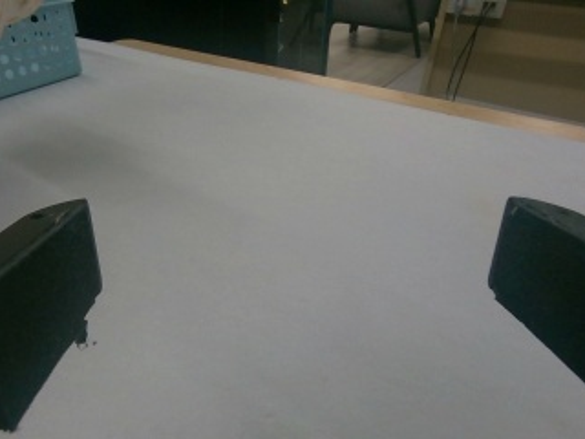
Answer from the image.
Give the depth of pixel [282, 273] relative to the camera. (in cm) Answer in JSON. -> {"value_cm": 22}
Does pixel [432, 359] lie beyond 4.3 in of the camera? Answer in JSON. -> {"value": true}
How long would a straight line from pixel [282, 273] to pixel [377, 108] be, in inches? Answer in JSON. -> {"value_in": 11}
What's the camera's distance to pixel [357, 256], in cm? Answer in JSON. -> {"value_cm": 24}
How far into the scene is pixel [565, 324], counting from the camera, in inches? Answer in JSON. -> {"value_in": 3}
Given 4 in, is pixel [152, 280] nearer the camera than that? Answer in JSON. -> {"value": false}
